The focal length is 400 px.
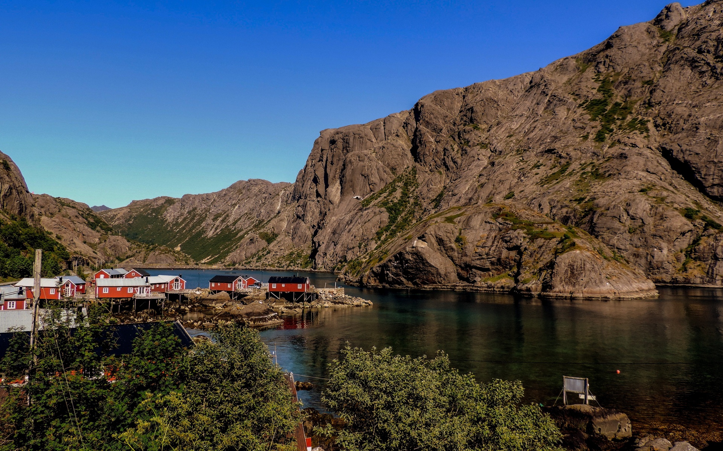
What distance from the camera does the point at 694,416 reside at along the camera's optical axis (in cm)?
3738

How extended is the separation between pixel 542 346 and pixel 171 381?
191 feet

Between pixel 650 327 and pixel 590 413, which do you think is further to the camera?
pixel 650 327

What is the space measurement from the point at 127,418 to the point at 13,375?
6.78m

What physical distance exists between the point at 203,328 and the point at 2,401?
56.0 meters

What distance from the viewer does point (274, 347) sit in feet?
212

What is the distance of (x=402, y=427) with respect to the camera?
67.5 ft

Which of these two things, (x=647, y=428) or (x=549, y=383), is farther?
(x=549, y=383)

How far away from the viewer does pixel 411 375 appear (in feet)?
77.9

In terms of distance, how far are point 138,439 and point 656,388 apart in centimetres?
5099

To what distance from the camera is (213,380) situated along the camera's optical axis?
23.7 meters

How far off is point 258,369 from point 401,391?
9047 mm

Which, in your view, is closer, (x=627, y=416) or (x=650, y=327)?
(x=627, y=416)

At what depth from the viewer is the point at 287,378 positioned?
137ft

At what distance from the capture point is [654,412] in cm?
3847

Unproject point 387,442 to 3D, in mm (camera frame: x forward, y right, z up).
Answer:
(20797, 1327, -11187)

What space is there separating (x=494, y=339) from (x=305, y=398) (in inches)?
1581

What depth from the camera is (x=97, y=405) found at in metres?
21.8

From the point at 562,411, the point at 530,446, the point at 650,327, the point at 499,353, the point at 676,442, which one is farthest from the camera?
the point at 650,327

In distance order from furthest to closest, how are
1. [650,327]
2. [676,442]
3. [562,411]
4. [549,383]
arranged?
[650,327], [549,383], [562,411], [676,442]

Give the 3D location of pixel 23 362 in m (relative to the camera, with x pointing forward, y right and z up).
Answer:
(21.80, -18.24, -7.40)

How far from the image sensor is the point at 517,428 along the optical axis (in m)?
22.2

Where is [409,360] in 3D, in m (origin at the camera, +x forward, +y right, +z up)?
(27.81, 3.28, -9.29)
